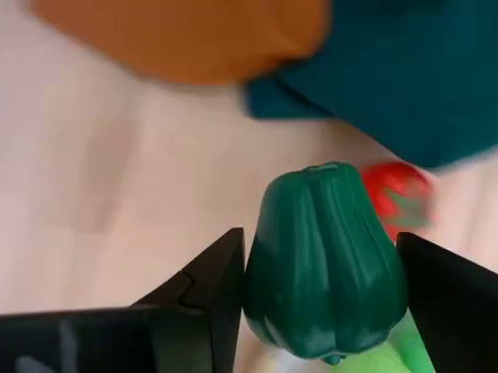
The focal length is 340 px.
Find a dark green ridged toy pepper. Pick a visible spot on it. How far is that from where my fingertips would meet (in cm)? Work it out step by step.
Where the fingertips would meet: pixel (324, 248), depth ≈ 10.9 cm
Dark green ridged toy pepper: pixel (326, 300), depth ≈ 8.6 cm
Ahead = object depth - fingertip depth = 8.6 - 10.9 = -2.3 cm
Right of the fingertips ≈ -0.2 cm
Down from the fingertips ≈ 1.0 cm
Straight-line distance = √(ahead² + right² + down²) = √((-2.3)² + (-0.2)² + 1.0²) = 2.5 cm
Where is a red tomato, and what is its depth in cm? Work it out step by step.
Pixel: (399, 188)
Edges: (386, 163), (418, 228)
Apparent span = √((418 - 386)² + (228 - 163)²) = 72 px
Actual span ≈ 4.5 cm
Depth = focal length × actual span / apparent span = 340 × 4.5 / 72 = 21.2 cm
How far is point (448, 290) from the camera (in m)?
0.08
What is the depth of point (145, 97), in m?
0.21
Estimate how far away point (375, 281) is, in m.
0.09
